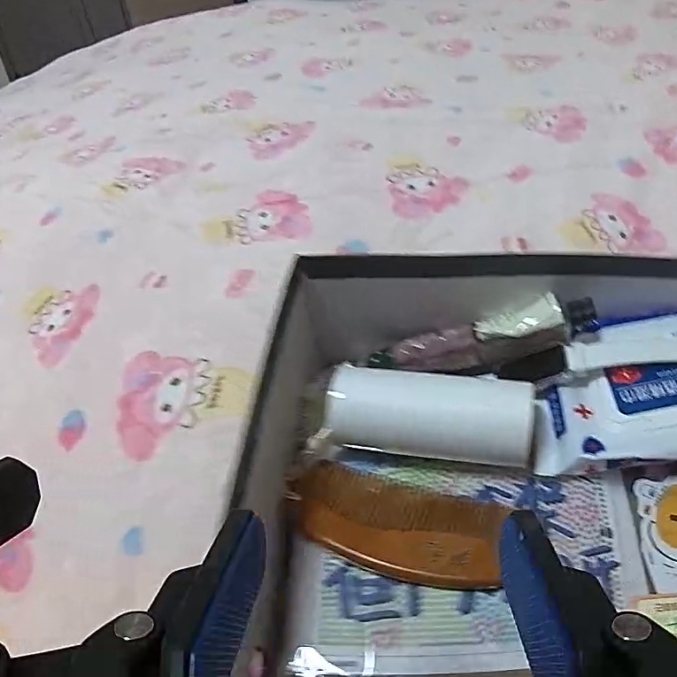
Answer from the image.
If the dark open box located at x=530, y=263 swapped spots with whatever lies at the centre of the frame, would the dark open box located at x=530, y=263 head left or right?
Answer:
left
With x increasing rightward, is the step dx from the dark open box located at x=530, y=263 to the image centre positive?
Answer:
no
